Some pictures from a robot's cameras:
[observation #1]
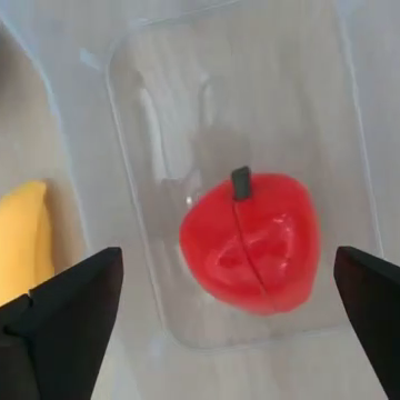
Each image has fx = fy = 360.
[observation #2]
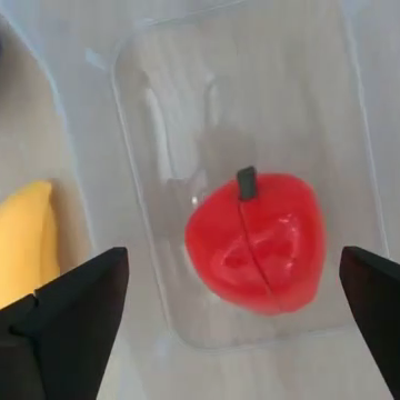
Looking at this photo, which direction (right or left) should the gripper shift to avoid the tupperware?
right
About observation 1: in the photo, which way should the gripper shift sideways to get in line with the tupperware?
left
